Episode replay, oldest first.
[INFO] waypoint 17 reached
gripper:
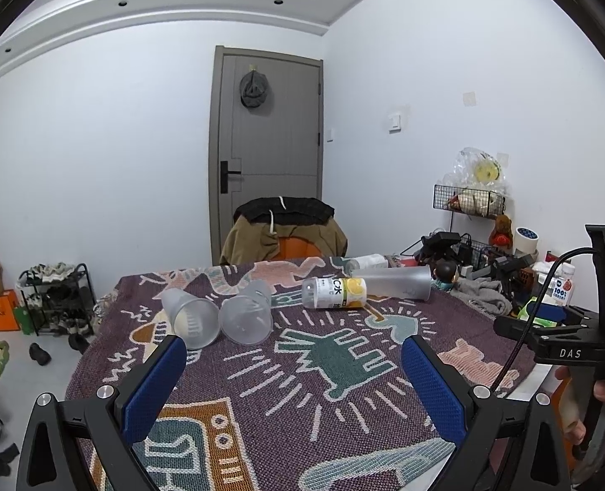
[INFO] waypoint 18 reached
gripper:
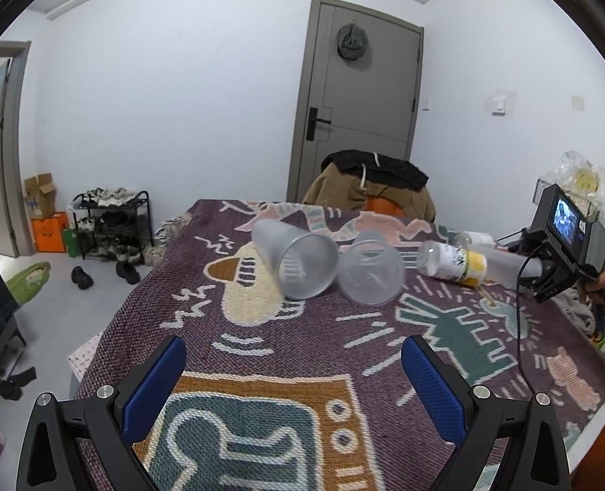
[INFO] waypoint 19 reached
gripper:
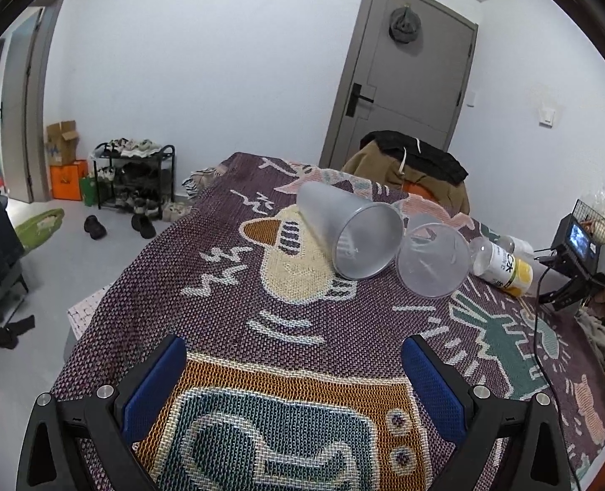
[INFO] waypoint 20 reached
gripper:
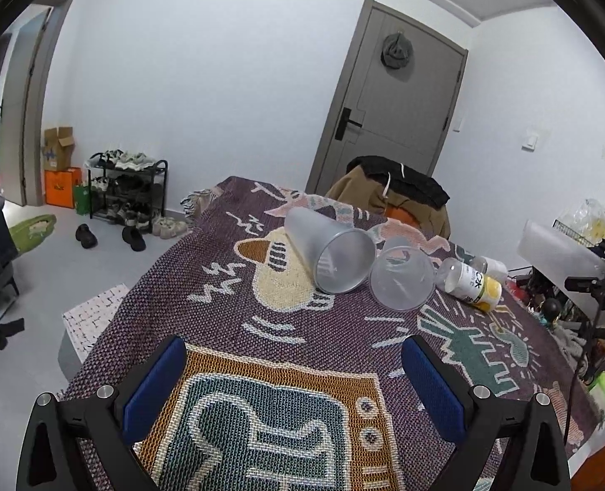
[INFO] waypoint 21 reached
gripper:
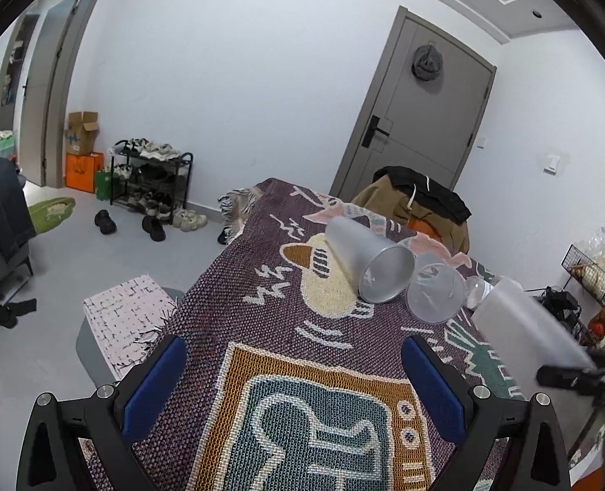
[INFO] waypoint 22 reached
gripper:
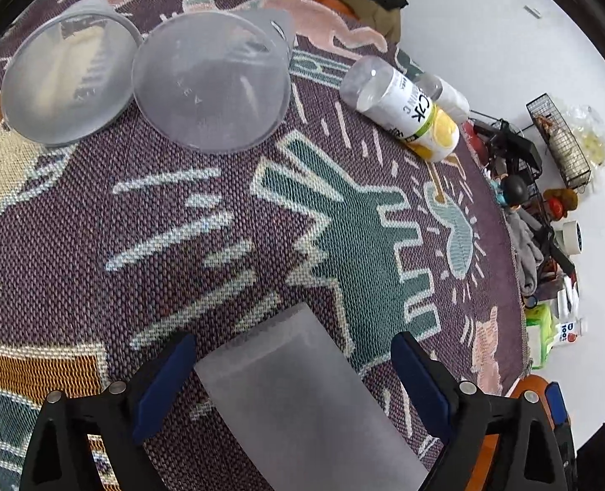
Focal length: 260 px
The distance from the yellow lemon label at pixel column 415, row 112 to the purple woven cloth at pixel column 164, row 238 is 23 centimetres.
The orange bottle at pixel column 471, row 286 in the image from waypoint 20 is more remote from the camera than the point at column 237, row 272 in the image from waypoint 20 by 8 centimetres.
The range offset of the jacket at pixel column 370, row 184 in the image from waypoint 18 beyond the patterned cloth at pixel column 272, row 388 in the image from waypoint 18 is 94 centimetres.
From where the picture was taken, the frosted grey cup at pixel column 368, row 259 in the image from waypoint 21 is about 30 centimetres away.
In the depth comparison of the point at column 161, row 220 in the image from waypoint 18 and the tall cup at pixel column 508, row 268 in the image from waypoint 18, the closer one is the tall cup at pixel column 508, row 268 in the image from waypoint 18.
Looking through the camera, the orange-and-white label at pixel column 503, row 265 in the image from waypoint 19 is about 31 centimetres away.
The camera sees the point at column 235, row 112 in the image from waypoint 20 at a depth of 151 centimetres.
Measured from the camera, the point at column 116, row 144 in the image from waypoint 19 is 133 centimetres away.
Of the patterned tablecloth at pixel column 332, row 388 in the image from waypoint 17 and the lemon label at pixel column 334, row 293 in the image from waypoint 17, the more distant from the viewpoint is the lemon label.
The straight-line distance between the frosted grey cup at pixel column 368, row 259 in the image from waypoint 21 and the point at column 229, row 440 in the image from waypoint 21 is 24 centimetres.
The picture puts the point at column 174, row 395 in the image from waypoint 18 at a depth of 16 centimetres.
